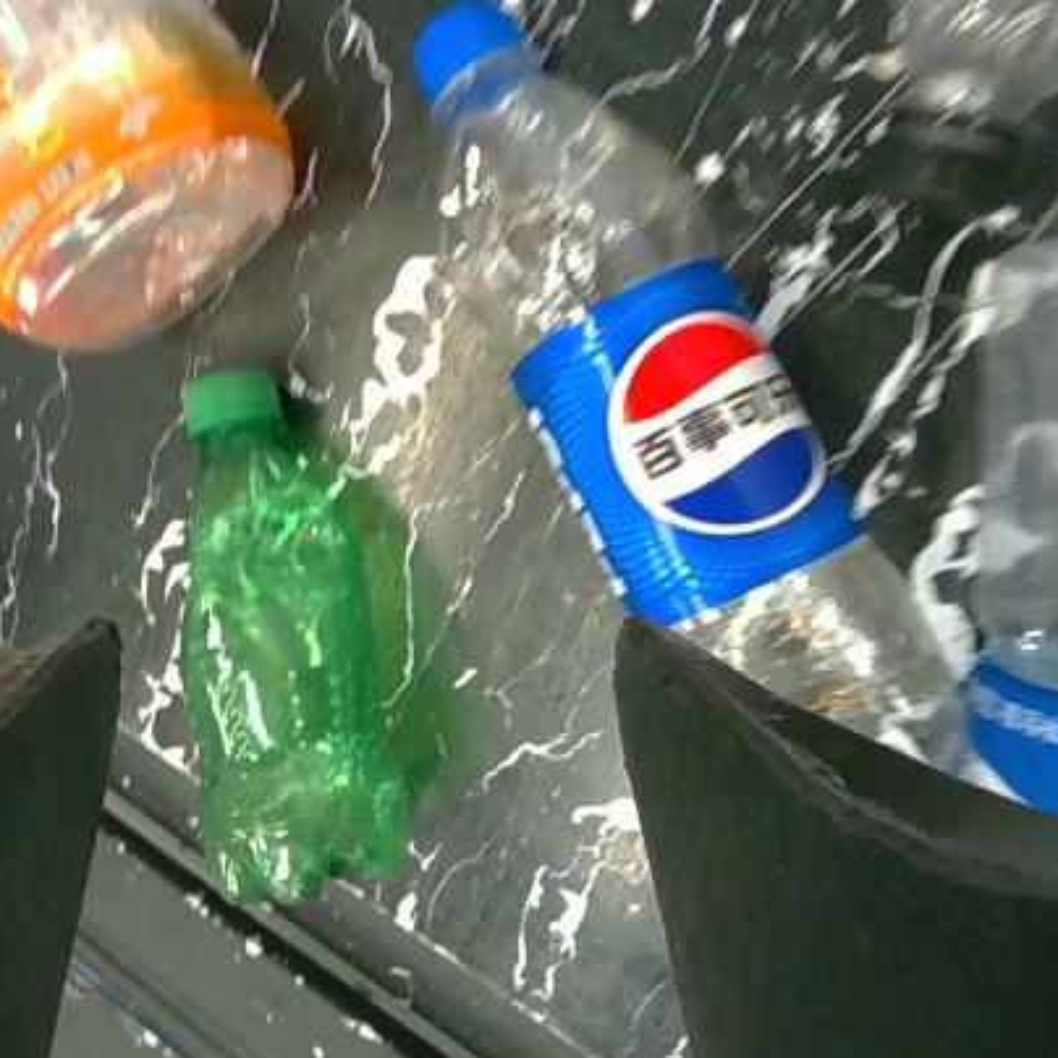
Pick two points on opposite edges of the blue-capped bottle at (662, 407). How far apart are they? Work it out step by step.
True span ~ 5.7 cm
Endpoints: (557, 465), (768, 350)
Span in pixels = sqrt((768 - 557)**2 + (465 - 350)**2) = 240 px
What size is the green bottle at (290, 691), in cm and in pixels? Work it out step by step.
True span ~ 15.4 cm
Endpoints: (254, 374), (314, 894)
Span in pixels = sqrt((314 - 254)**2 + (894 - 374)**2) = 523 px
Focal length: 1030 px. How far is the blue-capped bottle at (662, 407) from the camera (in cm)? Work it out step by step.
Depth = focal length * true span / span in pixels = 1030 * 5.7 / 240 = 24.5 cm
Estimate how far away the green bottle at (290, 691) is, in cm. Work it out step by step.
Depth = focal length * true span / span in pixels = 1030 * 15.4 / 523 = 30.3 cm
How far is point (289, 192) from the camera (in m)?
0.307
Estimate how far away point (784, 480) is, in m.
0.236
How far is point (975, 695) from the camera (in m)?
0.234
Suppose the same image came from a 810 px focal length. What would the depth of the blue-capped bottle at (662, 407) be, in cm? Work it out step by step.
Depth = focal length * true span / span in pixels = 810 * 5.7 / 240 = 19.2 cm
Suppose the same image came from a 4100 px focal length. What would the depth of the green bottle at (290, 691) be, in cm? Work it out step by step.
Depth = focal length * true span / span in pixels = 4100 * 15.4 / 523 = 120.7 cm
